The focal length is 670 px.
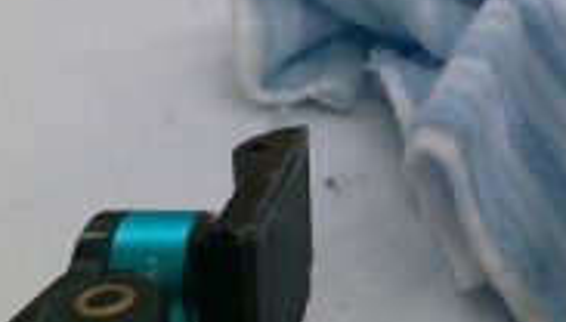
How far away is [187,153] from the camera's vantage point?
0.215m

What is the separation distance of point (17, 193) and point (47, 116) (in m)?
0.034

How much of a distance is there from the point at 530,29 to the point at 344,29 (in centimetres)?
9.8

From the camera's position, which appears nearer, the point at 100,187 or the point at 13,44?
the point at 100,187

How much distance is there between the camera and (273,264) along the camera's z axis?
0.267 ft

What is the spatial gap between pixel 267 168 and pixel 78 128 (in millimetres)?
145

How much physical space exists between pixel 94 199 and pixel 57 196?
0.010 meters

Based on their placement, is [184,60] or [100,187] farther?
[184,60]

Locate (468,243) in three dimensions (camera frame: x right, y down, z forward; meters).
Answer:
(0.046, 0.020, 0.160)

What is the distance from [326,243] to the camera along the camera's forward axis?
0.188 m

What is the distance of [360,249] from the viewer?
0.609 feet

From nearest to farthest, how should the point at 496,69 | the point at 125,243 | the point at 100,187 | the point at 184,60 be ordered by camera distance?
the point at 125,243 → the point at 496,69 → the point at 100,187 → the point at 184,60

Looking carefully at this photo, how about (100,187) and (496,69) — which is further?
(100,187)

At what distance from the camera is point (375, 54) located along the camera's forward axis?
22.4 cm

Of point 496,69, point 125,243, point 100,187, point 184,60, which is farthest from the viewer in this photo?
point 184,60

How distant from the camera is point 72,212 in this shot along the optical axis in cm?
19.7

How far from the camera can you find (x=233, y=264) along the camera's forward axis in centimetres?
7.4

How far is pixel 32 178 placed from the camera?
20.6 cm

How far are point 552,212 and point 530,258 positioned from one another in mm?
13

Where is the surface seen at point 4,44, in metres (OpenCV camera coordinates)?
(-0.097, -0.041, 0.255)

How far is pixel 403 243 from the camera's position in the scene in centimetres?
18.7

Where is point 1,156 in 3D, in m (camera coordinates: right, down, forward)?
(-0.081, -0.001, 0.212)

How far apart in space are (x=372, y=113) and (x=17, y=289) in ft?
0.391
